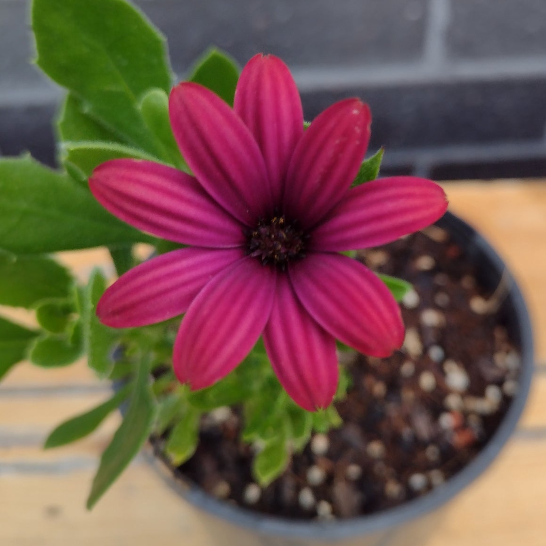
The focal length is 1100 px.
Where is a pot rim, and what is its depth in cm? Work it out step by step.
Pixel: (401, 508)
Edges: (259, 533), (532, 334)
Apparent size = √((532 − 259)² + (533 − 334)²) = 338 px
Actual size ≈ 9.8 cm
Distance = focal length × actual size ÷ apparent size = 1100 × 9.8 ÷ 338 = 31.9 cm
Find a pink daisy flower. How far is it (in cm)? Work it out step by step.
Pixel: (264, 235)
Edges: (210, 90), (321, 406)
Apparent size = √((321 − 210)² + (406 − 90)²) = 335 px
Actual size ≈ 7.2 cm
Distance = focal length × actual size ÷ apparent size = 1100 × 7.2 ÷ 335 = 23.6 cm
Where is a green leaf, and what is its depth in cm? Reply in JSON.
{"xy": [101, 53], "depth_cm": 28.0}
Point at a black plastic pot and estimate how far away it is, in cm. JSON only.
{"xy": [373, 535], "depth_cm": 32.9}
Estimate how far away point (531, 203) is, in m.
0.491
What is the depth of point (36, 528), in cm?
39.3
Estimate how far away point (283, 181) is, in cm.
24.8
